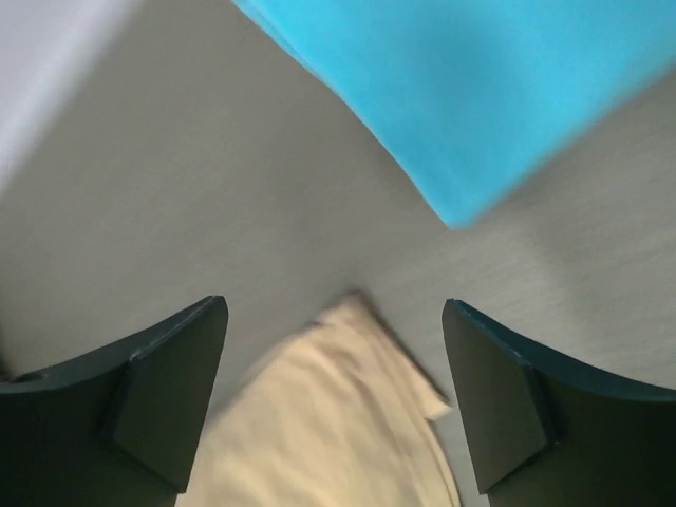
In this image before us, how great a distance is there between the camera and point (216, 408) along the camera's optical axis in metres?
0.404

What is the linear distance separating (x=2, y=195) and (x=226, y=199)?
300 mm

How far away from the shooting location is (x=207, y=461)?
0.411 meters

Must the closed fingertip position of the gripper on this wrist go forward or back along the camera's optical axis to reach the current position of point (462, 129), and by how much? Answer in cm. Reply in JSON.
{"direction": "forward", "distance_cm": 5.0}

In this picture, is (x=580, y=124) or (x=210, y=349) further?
(x=580, y=124)

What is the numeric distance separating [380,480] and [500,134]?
28.0cm

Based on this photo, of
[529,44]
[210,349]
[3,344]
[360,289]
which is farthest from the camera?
[3,344]

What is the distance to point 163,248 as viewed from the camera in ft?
1.177

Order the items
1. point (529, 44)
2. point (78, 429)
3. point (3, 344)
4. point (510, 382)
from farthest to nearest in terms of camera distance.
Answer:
point (3, 344) → point (529, 44) → point (510, 382) → point (78, 429)

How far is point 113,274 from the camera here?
1.314 feet

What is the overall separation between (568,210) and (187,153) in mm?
260

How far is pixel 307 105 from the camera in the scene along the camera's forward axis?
0.259m

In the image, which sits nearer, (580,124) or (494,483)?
(494,483)

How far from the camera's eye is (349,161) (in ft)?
0.856

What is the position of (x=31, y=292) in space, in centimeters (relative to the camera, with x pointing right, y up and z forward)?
(-36.0, -4.6, 47.8)

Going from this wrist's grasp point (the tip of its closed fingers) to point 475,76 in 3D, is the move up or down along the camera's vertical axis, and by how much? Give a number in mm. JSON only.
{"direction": "up", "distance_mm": 100}

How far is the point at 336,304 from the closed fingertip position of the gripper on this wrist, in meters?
0.155

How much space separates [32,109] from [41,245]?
5.69 inches

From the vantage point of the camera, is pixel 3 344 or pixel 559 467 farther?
pixel 3 344

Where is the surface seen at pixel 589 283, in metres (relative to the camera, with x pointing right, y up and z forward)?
(0.139, -0.017, 0.227)

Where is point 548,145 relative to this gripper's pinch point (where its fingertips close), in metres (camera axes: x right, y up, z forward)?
(0.098, 0.067, 0.038)

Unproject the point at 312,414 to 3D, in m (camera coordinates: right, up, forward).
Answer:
(-0.023, -0.134, 0.343)

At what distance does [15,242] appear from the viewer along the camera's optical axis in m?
0.455

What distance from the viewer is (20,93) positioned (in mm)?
368

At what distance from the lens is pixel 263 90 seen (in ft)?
0.880

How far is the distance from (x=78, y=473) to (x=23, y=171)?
1.467 ft
